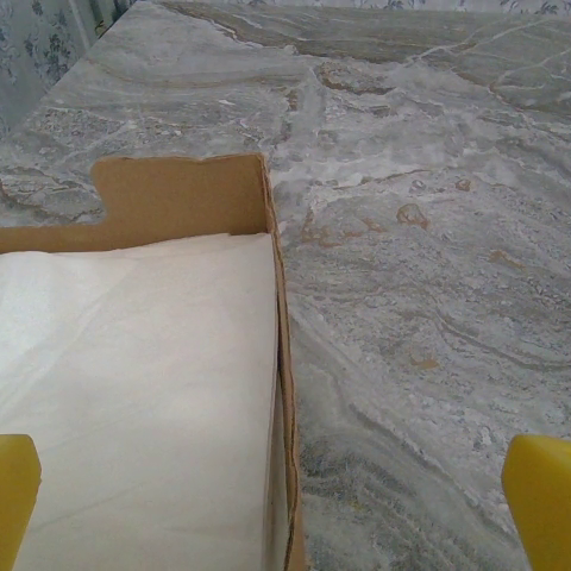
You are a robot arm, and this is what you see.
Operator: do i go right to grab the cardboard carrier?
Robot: nope
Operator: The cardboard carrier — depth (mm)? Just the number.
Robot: 172
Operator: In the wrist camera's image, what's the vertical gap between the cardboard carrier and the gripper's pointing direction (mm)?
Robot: 26 up
